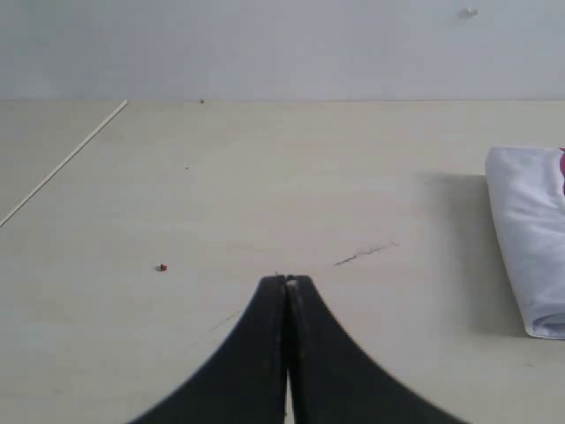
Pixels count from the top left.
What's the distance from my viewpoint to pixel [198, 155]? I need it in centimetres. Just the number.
55.9
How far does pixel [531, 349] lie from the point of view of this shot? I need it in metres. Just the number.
0.302
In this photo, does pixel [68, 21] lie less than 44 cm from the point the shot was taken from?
No.
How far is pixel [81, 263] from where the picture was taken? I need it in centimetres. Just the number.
40.3
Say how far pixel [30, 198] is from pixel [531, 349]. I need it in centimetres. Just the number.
50.9
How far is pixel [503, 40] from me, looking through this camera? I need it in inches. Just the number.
23.6
